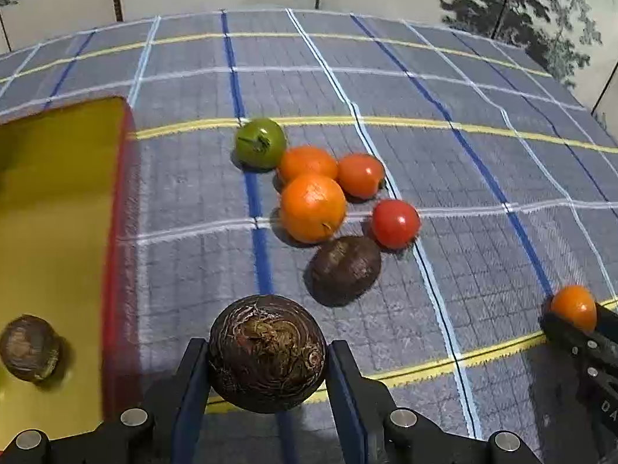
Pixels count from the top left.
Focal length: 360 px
<question>What distance separates the gold-lined red toffee tin from the camera, in cm?</question>
<answer>24.2</answer>
<question>Edge to edge, how wide is the dark brown wrinkled fruit, in cm?</question>
<answer>3.7</answer>
<question>Find which of the dark avocado and the green tomato lies farther from the camera.</question>
<answer>green tomato</answer>
